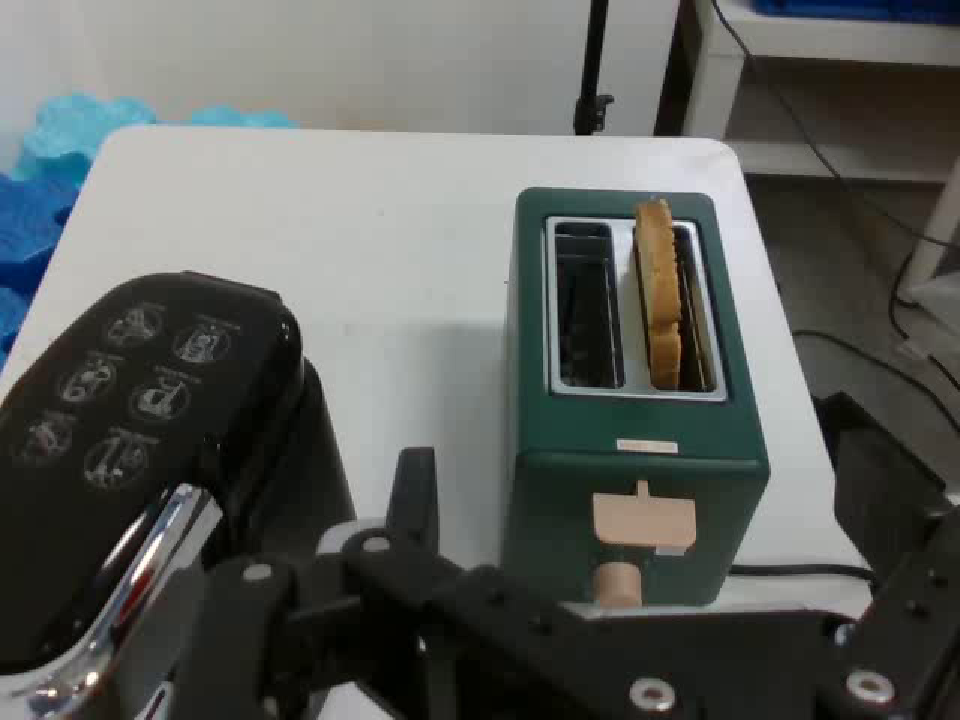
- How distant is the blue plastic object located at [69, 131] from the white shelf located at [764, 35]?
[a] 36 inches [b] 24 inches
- [a]
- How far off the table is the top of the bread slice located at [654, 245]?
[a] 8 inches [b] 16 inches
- [a]
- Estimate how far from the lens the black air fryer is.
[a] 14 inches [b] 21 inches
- [a]
